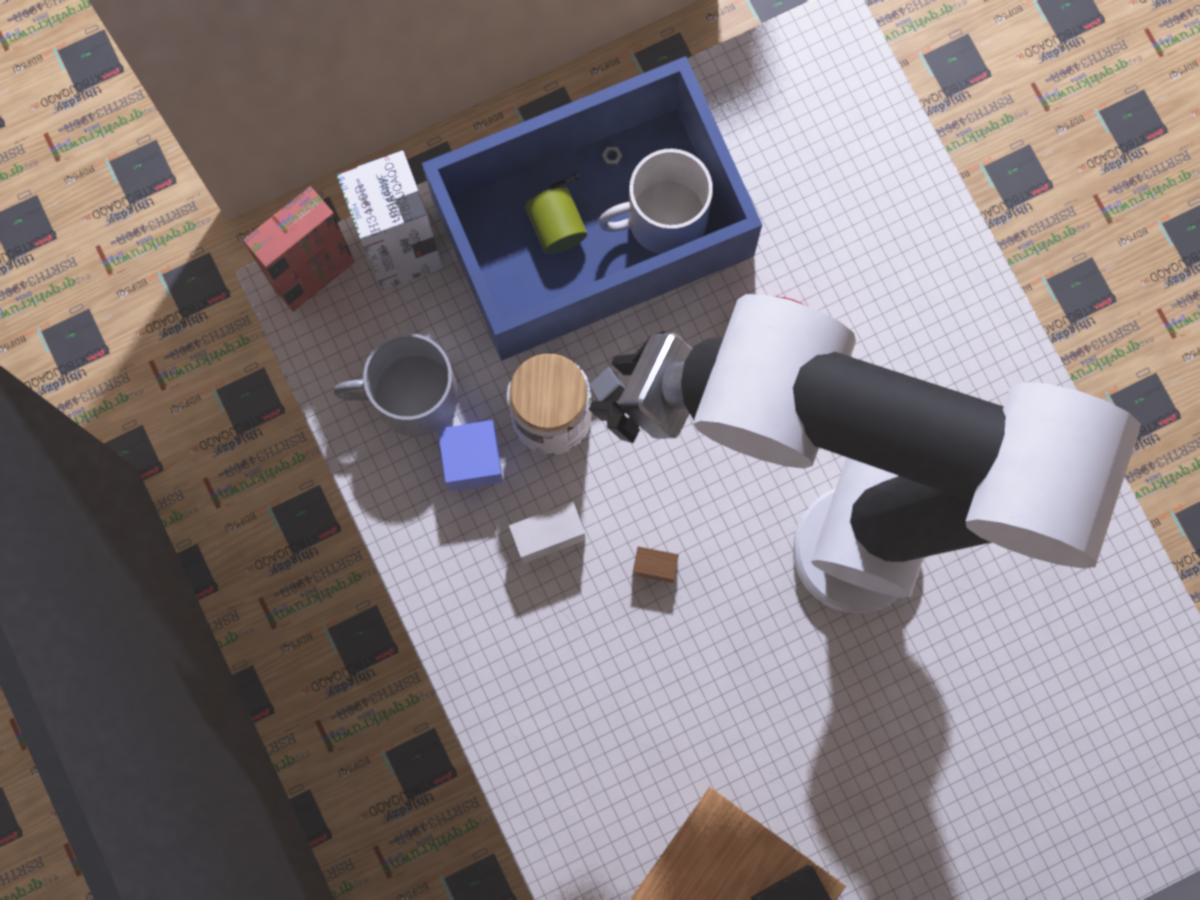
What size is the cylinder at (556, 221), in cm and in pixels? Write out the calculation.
Actual size ≈ 6.5 cm
Edge pixels: (544, 192), (568, 248)
Apparent size = sqrt((568 - 544)^2 + (248 - 192)^2) = 61 px
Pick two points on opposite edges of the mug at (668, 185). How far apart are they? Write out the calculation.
Actual size ≈ 11.0 cm
Edge pixels: (642, 245), (684, 152)
Apparent size = sqrt((684 - 642)^2 + (245 - 152)^2) = 102 px
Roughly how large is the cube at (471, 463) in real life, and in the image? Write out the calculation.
Actual size ≈ 6.6 cm
Edge pixels: (465, 424), (475, 486)
Apparent size = sqrt((475 - 465)^2 + (486 - 424)^2) = 63 px
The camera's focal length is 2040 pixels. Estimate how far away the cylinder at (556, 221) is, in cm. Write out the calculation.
Distance = focal length * actual size / apparent size = 2040 * 6.5 / 61 = 217.4 cm
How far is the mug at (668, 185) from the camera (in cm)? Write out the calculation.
Distance = focal length * actual size / apparent size = 2040 * 11.0 / 102 = 220.0 cm
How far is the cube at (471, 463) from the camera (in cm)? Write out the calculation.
Distance = focal length * actual size / apparent size = 2040 * 6.6 / 63 = 213.7 cm
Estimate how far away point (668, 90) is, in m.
2.189
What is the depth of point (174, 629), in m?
2.495
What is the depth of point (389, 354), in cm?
216.8
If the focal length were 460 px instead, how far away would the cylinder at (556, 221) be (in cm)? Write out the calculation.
Distance = focal length * actual size / apparent size = 460 * 6.5 / 61 = 49.0 cm
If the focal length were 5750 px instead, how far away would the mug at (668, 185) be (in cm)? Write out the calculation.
Distance = focal length * actual size / apparent size = 5750 * 11.0 / 102 = 620.1 cm
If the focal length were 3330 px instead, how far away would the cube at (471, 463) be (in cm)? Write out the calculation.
Distance = focal length * actual size / apparent size = 3330 * 6.6 / 63 = 348.9 cm
